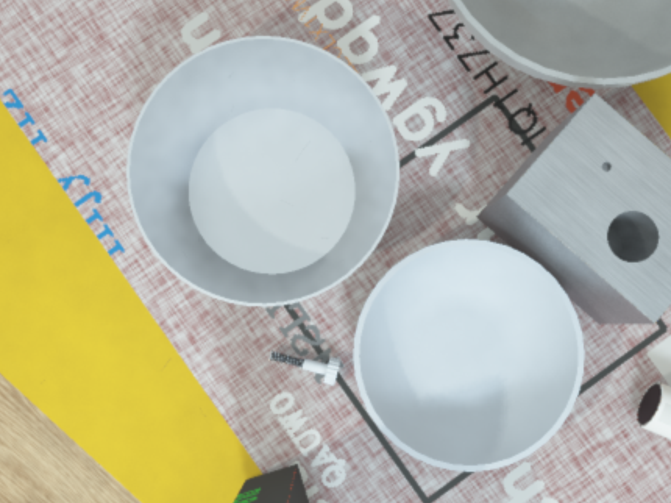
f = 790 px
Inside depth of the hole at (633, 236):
2 inches
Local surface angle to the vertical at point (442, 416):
58 deg
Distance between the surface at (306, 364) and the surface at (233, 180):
4 inches
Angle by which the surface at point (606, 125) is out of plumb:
90 deg
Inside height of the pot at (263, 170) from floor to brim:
2 inches
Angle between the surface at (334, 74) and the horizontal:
73 deg
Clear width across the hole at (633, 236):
1 inch
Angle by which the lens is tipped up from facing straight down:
5 deg
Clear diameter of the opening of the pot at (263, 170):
5 inches
